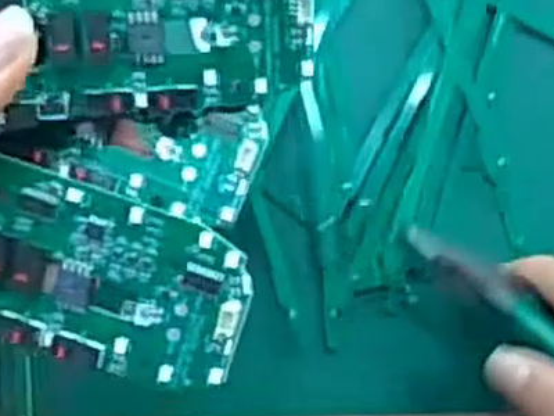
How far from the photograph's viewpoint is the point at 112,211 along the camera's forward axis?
0.256 metres

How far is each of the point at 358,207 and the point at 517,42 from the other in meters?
0.088

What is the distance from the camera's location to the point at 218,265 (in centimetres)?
25.1

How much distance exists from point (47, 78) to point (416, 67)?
152 millimetres

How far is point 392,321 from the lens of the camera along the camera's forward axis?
1.172 feet

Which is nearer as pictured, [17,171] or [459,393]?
[17,171]

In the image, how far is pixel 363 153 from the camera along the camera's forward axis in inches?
14.08

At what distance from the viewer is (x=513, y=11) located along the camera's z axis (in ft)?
1.221

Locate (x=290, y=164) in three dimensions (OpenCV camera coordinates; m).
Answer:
(0.005, -0.015, 0.356)

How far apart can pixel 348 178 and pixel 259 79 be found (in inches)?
3.74

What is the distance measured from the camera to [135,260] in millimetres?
255

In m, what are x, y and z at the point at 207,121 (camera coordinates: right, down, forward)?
(-0.019, -0.024, 0.275)

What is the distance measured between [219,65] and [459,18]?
0.432 feet

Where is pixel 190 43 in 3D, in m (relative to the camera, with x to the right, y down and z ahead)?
(-0.023, -0.043, 0.265)

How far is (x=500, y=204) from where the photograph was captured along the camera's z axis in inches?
14.34

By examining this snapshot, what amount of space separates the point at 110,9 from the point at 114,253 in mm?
63

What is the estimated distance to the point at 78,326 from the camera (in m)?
0.259

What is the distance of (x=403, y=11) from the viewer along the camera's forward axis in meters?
0.366

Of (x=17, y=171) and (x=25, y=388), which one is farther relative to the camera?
(x=25, y=388)

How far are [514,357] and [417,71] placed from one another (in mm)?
113
